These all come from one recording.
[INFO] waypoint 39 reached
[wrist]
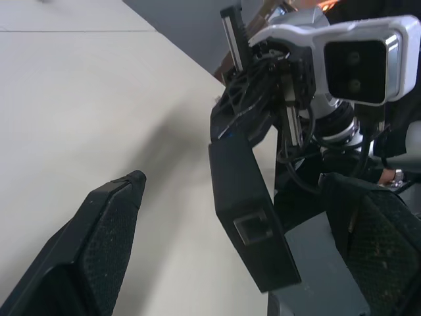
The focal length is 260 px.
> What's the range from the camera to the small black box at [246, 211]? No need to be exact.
82 mm
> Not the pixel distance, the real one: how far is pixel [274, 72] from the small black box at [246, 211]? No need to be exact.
108 mm
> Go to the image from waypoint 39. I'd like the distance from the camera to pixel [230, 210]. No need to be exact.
82 mm
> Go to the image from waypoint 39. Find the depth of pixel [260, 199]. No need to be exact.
82 mm
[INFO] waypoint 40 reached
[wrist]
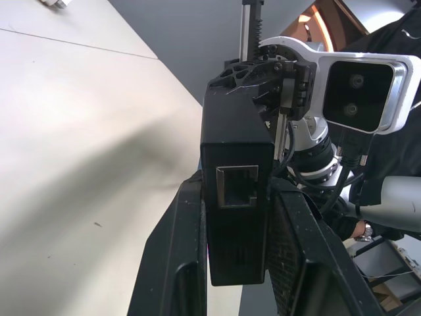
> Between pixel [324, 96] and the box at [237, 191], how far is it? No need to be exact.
116 mm
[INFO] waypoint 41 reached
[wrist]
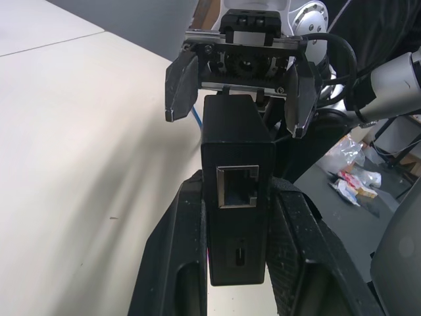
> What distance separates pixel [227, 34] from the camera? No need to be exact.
153 mm
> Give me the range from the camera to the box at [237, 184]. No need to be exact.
75 mm
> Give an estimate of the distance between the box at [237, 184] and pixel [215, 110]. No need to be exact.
35 mm
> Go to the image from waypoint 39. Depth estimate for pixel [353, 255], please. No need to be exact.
77 mm
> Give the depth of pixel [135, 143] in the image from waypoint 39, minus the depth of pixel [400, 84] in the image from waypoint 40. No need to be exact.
155 mm
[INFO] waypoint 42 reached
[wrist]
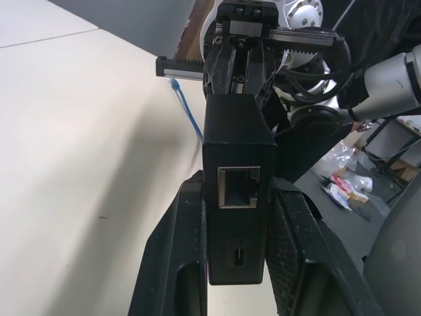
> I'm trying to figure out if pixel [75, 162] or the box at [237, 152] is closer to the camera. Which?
the box at [237, 152]
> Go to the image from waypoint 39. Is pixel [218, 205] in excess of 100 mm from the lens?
no
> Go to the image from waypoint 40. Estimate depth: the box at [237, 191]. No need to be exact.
75 mm
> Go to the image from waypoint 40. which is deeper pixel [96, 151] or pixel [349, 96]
pixel [96, 151]
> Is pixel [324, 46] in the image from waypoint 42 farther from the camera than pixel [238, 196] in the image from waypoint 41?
yes
